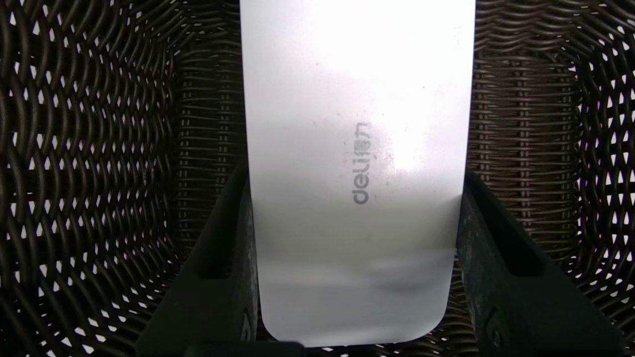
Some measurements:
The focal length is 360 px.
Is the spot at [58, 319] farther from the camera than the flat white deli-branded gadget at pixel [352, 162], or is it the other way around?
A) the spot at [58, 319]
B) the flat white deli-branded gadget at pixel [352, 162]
A
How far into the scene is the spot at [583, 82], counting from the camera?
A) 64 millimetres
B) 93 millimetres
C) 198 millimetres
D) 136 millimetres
C
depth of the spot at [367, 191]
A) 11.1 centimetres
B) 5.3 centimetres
A
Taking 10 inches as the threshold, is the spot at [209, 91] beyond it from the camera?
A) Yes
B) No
B
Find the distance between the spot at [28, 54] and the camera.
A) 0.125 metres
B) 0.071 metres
A
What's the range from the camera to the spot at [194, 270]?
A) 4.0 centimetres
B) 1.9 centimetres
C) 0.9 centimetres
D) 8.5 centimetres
D
